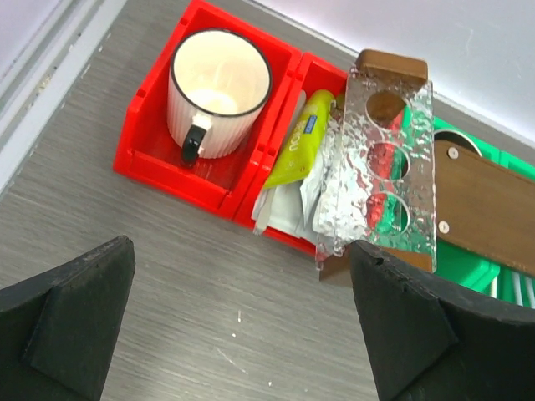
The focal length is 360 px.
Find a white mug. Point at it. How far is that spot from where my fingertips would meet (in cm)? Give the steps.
Where the fingertips would meet: at (240, 246), depth: about 14.9 cm
White mug: at (221, 71), depth: about 34.0 cm
Forward = object depth - fingertip depth = 34.0 - 14.9 = 19.1 cm
Right of the fingertips: about -2.1 cm
Down from the fingertips: about -14.2 cm
Straight-line distance = sqrt(forward^2 + right^2 + down^2) = sqrt(19.1^2 + (-2.1)^2 + (-14.2)^2) = 23.9 cm
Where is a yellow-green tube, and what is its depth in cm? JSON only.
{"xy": [297, 158], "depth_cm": 31.0}
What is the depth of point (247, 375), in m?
0.33
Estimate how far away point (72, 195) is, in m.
0.34
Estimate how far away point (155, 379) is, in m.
0.31
